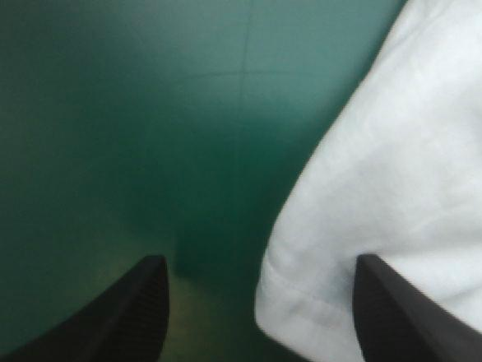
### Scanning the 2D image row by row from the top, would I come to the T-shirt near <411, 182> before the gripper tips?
yes

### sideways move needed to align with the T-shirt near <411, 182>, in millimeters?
right 41

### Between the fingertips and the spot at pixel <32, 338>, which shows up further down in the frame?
the spot at pixel <32, 338>

